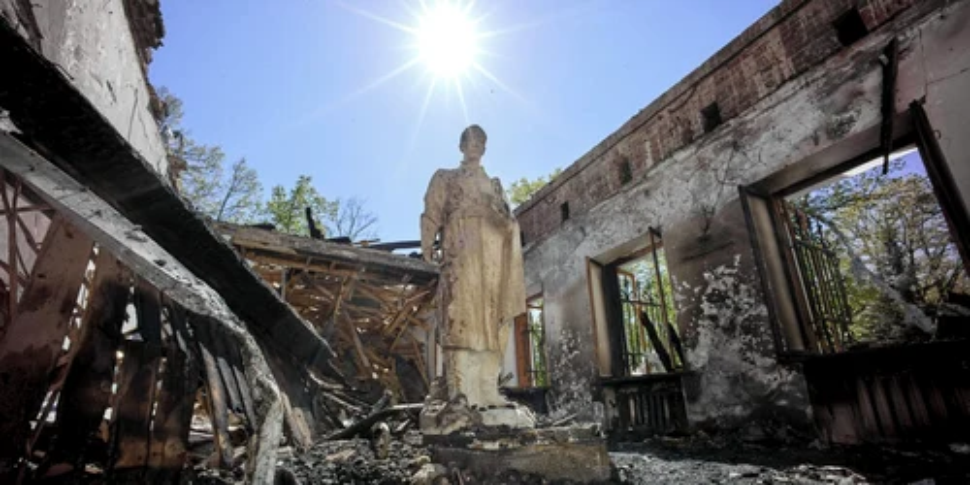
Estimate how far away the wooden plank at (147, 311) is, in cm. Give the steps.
Edges: (142, 279), (152, 344)
Real size ≈ 32.2 cm
Apparent size = √((152 - 142)² + (344 - 279)²) = 66 px
Focal length ≈ 440 px
Depth = focal length × real size / apparent size = 440 × 32.2 / 66 = 214.7 cm
